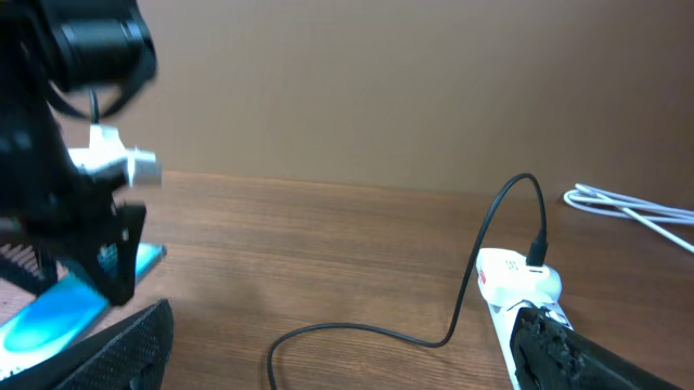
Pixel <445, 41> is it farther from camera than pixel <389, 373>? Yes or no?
yes
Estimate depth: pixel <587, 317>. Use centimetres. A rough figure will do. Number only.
36
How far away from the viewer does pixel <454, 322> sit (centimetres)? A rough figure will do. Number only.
35
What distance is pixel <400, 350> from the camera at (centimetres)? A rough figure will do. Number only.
32
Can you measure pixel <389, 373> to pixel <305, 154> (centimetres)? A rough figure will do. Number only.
42
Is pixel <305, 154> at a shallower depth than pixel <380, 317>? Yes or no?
no
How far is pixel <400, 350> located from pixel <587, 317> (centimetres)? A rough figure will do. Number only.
21
